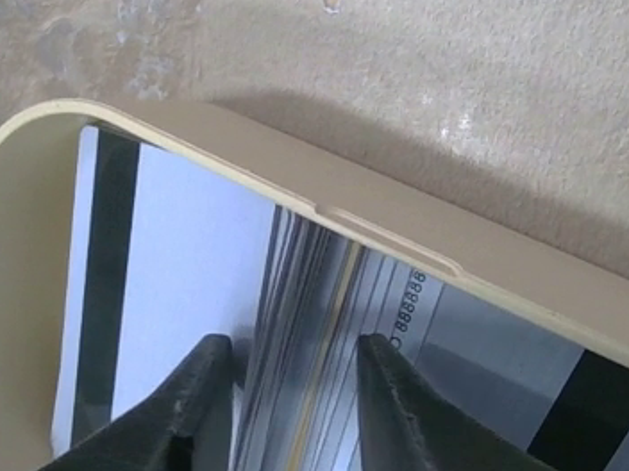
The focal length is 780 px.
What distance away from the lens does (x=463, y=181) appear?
156mm

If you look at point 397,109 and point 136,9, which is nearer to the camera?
point 397,109

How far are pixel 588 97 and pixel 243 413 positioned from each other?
3.49 inches

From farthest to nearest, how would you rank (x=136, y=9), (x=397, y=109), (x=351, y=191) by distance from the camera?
(x=136, y=9) > (x=397, y=109) > (x=351, y=191)

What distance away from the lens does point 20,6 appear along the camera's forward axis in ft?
0.69

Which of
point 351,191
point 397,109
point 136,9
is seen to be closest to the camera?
point 351,191

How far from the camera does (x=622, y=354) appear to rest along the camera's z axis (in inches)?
3.91

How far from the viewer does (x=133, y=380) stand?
169mm

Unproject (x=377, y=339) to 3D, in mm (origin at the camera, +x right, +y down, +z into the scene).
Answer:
(11, 19, 139)

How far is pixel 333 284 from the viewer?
0.490 feet

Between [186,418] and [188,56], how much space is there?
109mm

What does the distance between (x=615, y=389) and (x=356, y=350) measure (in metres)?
0.04

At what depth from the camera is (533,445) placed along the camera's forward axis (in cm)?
13.7

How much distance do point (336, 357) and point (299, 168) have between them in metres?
0.04

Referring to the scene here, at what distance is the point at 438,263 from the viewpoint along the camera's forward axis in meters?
0.12

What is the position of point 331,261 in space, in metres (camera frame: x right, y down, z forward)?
(0.003, 0.005, 0.148)

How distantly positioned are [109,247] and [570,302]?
0.10 metres

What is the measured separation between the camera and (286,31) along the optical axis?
0.17 metres

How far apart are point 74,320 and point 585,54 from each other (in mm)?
121

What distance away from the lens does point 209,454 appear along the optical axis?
0.10m

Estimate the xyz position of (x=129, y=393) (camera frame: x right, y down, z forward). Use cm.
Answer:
(-4.1, 3.5, 17.1)

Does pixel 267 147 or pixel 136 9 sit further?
pixel 136 9

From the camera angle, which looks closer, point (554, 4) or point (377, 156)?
point (554, 4)
